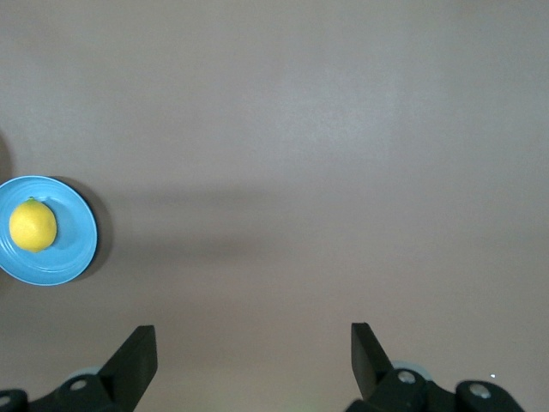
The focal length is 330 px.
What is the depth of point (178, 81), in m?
0.557
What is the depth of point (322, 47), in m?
0.548
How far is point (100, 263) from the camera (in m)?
0.609
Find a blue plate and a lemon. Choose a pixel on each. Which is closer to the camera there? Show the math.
Blue plate: pixel (56, 265), depth ≈ 59.7 cm
Lemon: pixel (33, 225), depth ≈ 53.5 cm
Comparison: 53.5 < 59.7
Closer to the camera: lemon
